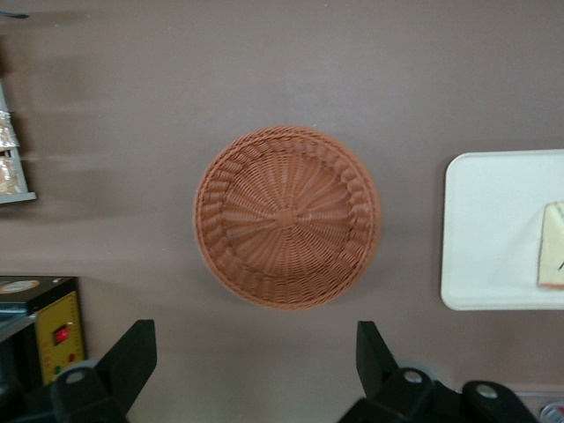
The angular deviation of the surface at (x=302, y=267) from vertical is 87°.
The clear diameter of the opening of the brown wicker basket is 27.4 centimeters.
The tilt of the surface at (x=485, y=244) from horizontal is 0°.
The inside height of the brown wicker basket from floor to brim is 5.0 centimeters.
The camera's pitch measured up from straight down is 10°.
